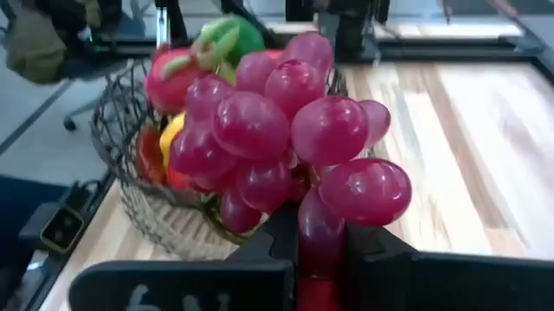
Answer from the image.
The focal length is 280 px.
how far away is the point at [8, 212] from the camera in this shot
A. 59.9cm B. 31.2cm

A

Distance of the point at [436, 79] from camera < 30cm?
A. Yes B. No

B

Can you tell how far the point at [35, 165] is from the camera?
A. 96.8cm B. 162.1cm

B

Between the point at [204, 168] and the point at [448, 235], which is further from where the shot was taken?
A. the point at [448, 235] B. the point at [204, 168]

A

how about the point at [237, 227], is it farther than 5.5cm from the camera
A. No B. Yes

B

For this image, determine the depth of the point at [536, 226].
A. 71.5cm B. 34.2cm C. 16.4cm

B

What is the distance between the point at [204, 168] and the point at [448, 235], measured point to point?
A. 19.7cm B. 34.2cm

B

